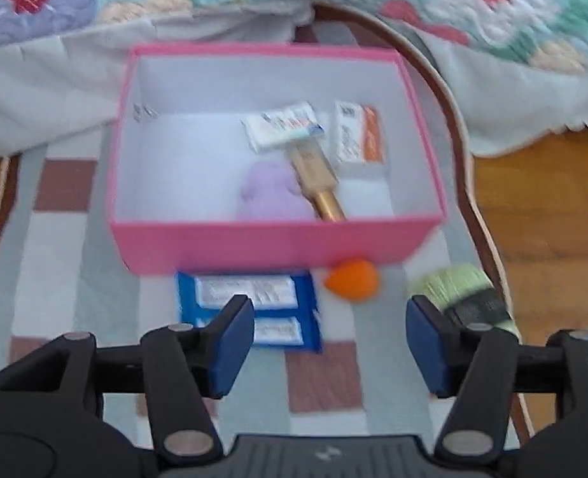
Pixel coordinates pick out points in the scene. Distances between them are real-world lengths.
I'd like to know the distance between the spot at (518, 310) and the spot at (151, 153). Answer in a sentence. They're about 0.444 m apart.
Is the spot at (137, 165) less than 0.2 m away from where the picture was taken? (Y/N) N
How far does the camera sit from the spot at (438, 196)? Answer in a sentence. The camera is 0.409 m from the spot at (438, 196).
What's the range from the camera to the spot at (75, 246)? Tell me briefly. About 0.445 m.
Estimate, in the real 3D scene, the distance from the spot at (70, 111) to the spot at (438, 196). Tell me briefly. 0.400 m
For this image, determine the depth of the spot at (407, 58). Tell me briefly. Looks like 0.494 m.
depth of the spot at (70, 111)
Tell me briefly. Close to 0.478 m.
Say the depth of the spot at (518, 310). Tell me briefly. 0.488 m.
